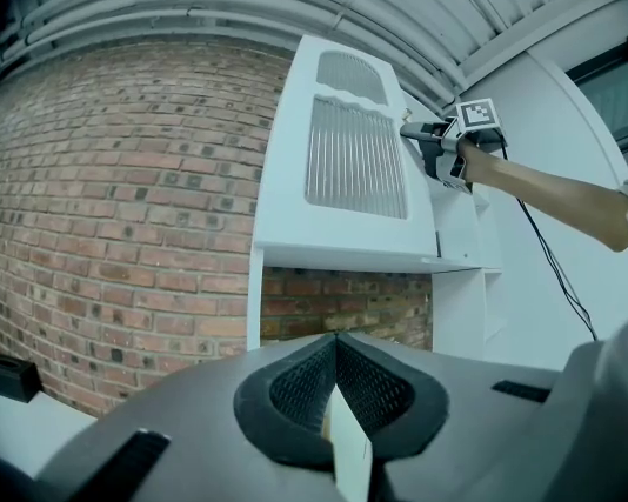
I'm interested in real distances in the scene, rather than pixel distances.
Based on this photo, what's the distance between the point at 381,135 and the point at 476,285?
~0.584 m

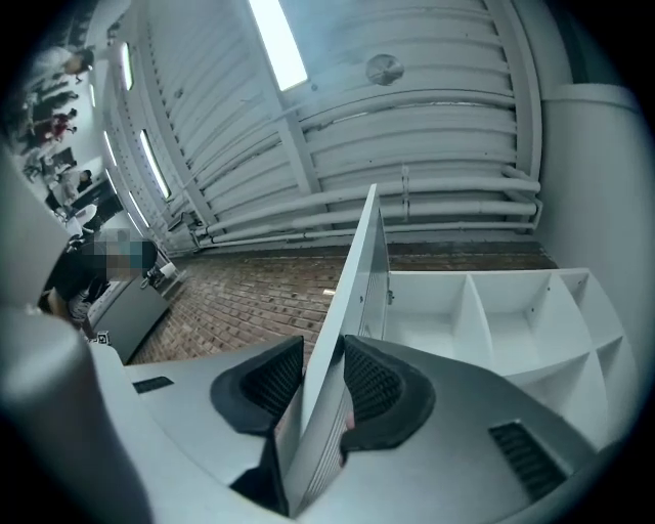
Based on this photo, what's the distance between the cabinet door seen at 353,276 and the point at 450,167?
~1.462 m

